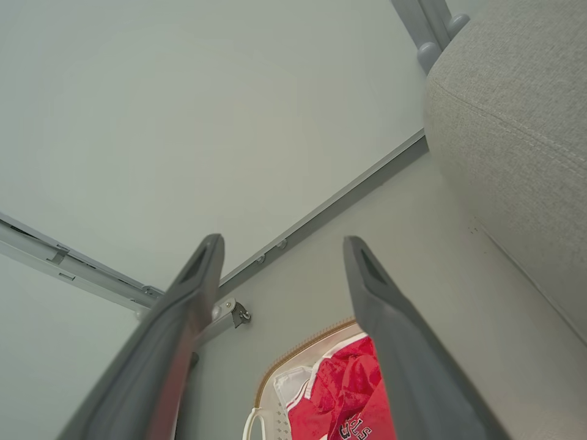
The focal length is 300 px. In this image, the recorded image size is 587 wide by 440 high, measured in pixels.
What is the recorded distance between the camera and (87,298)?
28.03 inches

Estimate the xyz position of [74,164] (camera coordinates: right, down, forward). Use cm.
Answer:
(-48.7, -12.5, 62.9)

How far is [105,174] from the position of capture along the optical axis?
65.9 centimetres

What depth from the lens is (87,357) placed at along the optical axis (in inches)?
25.10

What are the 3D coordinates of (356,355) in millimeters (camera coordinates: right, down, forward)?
(93, 202, 455)

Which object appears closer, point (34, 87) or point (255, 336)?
point (34, 87)

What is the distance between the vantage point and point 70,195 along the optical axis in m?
0.676

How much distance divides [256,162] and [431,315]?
46.7 centimetres

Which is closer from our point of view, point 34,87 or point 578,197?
point 578,197

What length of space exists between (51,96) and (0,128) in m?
0.138

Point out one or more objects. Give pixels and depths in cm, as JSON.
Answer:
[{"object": "clothing", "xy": [346, 391], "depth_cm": 37.9}]

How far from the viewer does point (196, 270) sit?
0.091 metres

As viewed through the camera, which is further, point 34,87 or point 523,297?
point 34,87

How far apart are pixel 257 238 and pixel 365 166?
0.342 m

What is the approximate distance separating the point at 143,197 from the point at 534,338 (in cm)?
78.5

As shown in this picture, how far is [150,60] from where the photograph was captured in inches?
21.11

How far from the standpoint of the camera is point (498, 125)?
266 millimetres

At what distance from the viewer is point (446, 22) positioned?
0.569 metres
